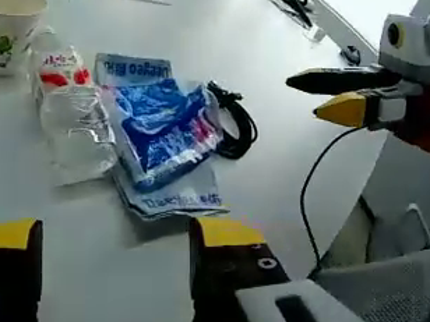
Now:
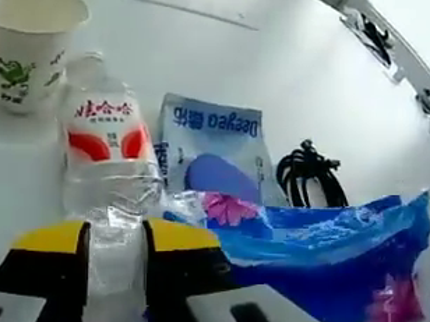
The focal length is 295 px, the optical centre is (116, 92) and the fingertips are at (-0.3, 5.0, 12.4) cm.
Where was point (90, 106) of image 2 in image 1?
[52, 58]
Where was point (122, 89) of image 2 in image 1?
[70, 50]
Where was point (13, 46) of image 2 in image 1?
[3, 25]
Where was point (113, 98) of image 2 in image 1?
[66, 54]
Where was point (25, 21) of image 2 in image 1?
[9, 8]
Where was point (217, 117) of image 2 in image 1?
[135, 66]
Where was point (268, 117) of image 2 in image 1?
[180, 68]
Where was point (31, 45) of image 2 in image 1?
[15, 24]
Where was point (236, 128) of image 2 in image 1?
[151, 73]
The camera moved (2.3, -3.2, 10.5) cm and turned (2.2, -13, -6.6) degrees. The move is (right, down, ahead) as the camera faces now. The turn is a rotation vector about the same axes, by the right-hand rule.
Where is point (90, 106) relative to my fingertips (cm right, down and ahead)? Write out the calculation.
Match in image 1: (52, 58)
Lens distortion: small
Corrected for the turn = (52, 58) rotated by (-2.2, 13, 6.6) degrees = (123, 67)
Parallax in y = 67 - 106 = -39 px
Pixels from centre = 67 - 92 = -25 px
Depth = (focal length * move down - pixels from centre * move ahead) / parallax = (295 * (-3.2) - (-25) * 10.5) / (-39) = (-944 - (-262.5)) / (-39) = -681.5 / (-39) = 17.5 cm
Right of the camera = (x - centre x) * depth / focal length = (90 - 116) * 17.5 / 295 = -1.5 cm
Down from the camera = (y - centre y) * depth / focal length = (106 - 92) * 17.5 / 295 = 0.8 cm
Offset = (right, down, depth) - fingertips = (-1.5, 0.8, 17.5) - (-0.3, 5.0, 12.4) = (-1.2, -4.2, 5.1) cm
Between the fingers? no
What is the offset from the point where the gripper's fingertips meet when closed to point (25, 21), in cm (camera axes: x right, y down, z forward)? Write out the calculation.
Match in image 1: (9, 8)
Lens distortion: too large to triangulate
Estimated depth ≈ 20.4 cm
Right of the camera ≈ -6.7 cm
Down from the camera ≈ -5.2 cm
Offset = (right, down, depth) - fingertips = (-6.7, -5.2, 20.4) - (-0.3, 5.0, 12.4) = (-6.4, -10.2, 8.0) cm
Between the fingers? no
